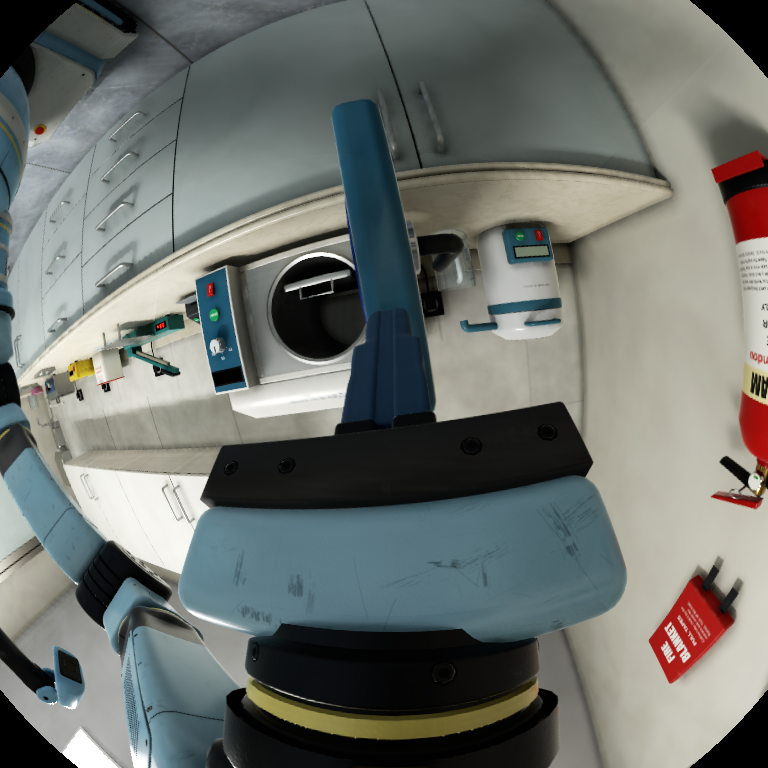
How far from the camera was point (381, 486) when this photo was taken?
0.190 ft

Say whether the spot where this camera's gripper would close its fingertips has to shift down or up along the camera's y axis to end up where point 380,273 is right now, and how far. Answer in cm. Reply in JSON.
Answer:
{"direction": "up", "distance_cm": 4.5}

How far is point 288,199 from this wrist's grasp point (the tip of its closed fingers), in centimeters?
47.3

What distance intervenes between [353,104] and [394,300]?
0.165m

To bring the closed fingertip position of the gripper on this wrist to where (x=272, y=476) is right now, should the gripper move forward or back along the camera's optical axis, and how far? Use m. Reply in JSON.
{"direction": "back", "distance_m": 0.086}

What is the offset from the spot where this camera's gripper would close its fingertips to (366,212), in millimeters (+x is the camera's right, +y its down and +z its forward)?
(-16, -87, 21)

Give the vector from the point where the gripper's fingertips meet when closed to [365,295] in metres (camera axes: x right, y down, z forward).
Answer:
(-0.017, -0.032, 0.038)

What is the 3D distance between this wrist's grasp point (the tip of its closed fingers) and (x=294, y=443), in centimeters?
9.3

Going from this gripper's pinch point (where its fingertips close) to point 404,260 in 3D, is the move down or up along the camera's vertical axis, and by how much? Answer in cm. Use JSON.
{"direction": "up", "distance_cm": 5.4}

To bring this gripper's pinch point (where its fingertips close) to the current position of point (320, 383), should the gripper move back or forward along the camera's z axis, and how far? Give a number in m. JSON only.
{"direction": "forward", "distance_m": 0.450}

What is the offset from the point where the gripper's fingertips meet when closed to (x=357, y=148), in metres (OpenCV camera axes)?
(-0.023, -0.140, 0.011)

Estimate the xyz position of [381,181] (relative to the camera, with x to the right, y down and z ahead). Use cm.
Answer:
(-0.2, -13.7, 16.8)

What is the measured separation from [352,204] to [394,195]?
0.029m

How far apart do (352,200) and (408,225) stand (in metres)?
0.053

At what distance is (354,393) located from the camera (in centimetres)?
9.7

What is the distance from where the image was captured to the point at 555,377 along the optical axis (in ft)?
3.184

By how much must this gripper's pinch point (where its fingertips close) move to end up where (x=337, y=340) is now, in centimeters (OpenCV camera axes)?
(-14.8, -10.8, 75.0)

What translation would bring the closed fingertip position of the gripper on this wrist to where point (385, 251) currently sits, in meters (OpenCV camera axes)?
(-0.003, -0.059, 0.027)

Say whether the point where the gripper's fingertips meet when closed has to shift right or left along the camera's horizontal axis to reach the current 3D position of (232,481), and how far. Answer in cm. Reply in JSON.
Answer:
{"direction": "left", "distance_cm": 4.3}

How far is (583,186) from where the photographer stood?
1.219 feet
